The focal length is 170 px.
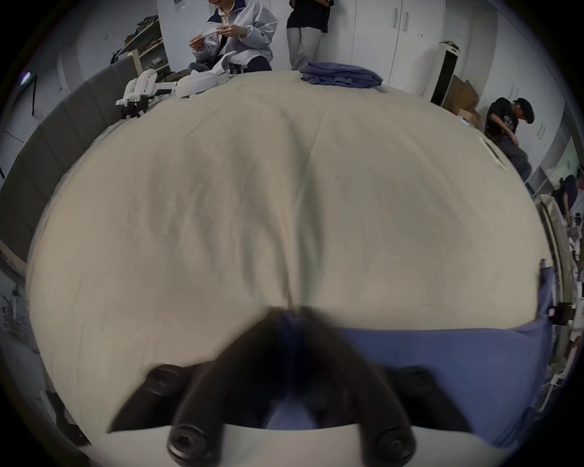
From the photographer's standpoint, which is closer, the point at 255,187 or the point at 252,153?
the point at 255,187

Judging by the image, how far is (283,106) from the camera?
0.250m

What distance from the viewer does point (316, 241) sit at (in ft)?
0.417

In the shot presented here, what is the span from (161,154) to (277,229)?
234mm

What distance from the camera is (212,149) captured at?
19.1 cm

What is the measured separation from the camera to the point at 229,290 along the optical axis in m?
0.111

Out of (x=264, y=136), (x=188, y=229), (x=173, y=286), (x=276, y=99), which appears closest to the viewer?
(x=173, y=286)

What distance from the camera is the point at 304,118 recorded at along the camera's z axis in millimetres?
223

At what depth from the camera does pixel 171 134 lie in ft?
0.764

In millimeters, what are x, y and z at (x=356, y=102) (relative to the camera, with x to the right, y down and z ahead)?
(130, -264, 272)

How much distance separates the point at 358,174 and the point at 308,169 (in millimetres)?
51

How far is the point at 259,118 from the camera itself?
0.744ft

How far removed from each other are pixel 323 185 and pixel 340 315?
11.0 cm

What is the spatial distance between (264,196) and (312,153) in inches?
3.04

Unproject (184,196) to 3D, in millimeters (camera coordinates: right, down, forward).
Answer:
(-110, -38, 154)

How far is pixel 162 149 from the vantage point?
0.211 meters

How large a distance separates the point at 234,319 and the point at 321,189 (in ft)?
0.409

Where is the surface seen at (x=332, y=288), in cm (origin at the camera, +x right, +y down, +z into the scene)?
(2.7, 3.7, 11.1)

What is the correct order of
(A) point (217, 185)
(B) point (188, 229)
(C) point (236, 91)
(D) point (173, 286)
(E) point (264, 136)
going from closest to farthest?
(D) point (173, 286) < (B) point (188, 229) < (A) point (217, 185) < (E) point (264, 136) < (C) point (236, 91)

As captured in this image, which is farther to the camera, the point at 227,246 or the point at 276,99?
the point at 276,99

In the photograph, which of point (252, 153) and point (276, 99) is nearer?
point (252, 153)

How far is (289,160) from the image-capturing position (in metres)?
0.171

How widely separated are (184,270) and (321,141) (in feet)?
0.648
